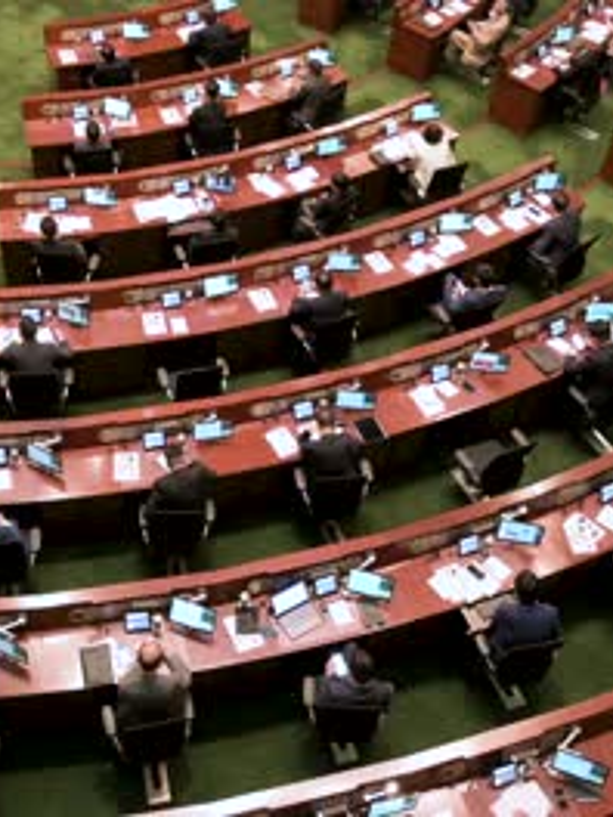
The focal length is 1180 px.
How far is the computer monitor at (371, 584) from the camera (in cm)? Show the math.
Edges: (345, 580), (392, 589)
True span ≈ 31.2 cm
Apparent span = sqrt((392 - 345)^2 + (589 - 580)^2) = 48 px
Distance = focal length * true span / apparent span = 1180 * 31.2 / 48 = 767.0 cm
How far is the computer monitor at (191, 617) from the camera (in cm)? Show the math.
Edges: (168, 608), (216, 622)
True span ≈ 31.5 cm
Apparent span = sqrt((216 - 168)^2 + (622 - 608)^2) = 50 px
Distance = focal length * true span / apparent span = 1180 * 31.5 / 50 = 743.4 cm
